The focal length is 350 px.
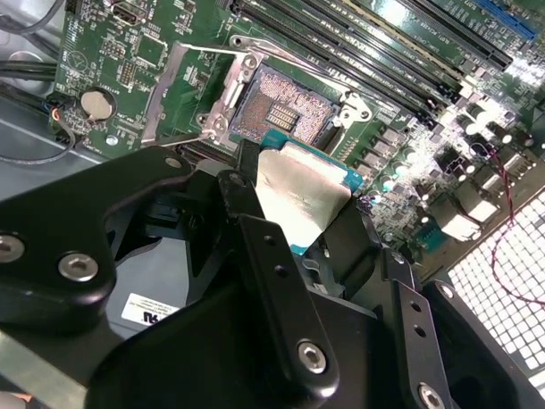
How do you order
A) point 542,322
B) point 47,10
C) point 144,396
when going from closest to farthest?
point 144,396 → point 542,322 → point 47,10

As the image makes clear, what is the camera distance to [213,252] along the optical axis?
0.098 metres

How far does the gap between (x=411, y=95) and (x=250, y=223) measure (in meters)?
0.180

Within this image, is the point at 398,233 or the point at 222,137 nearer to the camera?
the point at 222,137

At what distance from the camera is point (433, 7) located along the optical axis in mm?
195

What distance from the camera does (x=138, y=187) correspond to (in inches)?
3.48

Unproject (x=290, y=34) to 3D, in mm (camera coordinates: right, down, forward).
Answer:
(11, -100, 207)

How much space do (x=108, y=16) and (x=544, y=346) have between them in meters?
0.307

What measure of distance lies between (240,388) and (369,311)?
5.0cm

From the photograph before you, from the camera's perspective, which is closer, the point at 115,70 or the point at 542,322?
the point at 542,322

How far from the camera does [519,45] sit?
20.8 cm

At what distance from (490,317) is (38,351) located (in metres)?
0.246

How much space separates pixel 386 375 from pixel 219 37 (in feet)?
0.661

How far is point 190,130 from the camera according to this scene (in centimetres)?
24.8

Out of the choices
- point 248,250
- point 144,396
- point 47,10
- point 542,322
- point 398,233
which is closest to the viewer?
point 144,396

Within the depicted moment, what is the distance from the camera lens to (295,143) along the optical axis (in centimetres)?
14.3

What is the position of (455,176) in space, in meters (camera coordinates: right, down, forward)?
(0.132, -0.020, 0.254)

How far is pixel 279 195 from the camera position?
0.148 m

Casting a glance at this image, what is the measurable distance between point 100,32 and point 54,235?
0.195 m

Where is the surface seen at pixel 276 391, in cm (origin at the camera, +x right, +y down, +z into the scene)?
(0.1, 3.2, 6.0)

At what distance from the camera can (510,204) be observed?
0.217 metres

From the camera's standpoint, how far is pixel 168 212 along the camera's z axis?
0.340 feet
